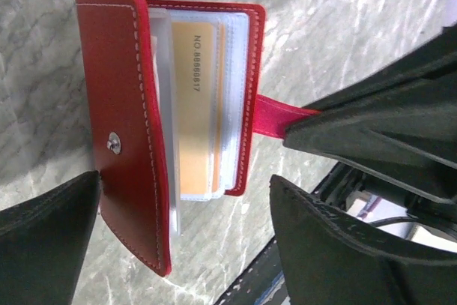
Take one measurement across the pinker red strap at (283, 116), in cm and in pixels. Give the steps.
True span: about 1.7 cm
Edges: (278, 138), (287, 105)
Span in the image = sqrt((287 - 278)^2 + (138 - 105)^2) = 34 px
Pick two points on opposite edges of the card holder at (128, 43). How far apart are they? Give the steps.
True span: about 10.3 cm
Edges: (93, 139), (310, 114)
Span in the image = sqrt((310 - 93)^2 + (139 - 114)^2) = 218 px
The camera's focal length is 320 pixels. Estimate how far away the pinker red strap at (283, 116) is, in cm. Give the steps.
Depth = focal length * true span / span in the image = 320 * 1.7 / 34 = 16.0 cm
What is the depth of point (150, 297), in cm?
24.4
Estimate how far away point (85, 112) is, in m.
0.164
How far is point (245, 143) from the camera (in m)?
0.162
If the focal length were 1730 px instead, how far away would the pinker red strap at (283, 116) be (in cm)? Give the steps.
Depth = focal length * true span / span in the image = 1730 * 1.7 / 34 = 86.5 cm
